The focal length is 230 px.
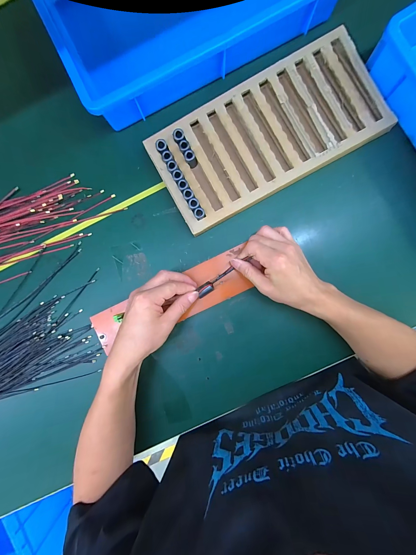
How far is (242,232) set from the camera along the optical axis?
39.7cm

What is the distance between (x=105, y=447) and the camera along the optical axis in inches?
12.25

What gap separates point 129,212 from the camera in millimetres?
404

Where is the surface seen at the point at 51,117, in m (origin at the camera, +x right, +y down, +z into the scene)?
(-0.293, -0.300, 0.437)

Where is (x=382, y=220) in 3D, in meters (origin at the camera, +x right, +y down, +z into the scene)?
(0.288, -0.093, 0.384)

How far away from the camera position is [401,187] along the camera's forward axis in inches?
14.74

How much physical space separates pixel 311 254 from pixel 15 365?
53.8 cm

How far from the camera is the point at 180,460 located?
1.147 feet

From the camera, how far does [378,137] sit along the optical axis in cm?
37.5

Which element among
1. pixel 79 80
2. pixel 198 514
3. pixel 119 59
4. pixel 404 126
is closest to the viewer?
pixel 198 514

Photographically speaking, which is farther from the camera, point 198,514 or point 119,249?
point 119,249

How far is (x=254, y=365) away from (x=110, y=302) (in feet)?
0.892

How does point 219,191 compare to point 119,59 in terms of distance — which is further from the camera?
point 119,59

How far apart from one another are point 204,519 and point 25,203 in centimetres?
51.2

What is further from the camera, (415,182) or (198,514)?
(415,182)

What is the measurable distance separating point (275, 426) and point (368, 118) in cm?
47.2

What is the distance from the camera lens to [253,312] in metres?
0.391

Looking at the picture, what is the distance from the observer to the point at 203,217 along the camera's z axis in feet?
1.225

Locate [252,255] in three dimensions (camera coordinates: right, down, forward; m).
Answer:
(0.063, -0.031, 0.328)

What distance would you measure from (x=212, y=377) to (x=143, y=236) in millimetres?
267

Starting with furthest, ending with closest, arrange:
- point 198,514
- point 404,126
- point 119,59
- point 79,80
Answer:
point 119,59, point 404,126, point 79,80, point 198,514

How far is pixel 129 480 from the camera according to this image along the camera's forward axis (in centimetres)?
31.8

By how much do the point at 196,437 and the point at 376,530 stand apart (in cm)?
26.3
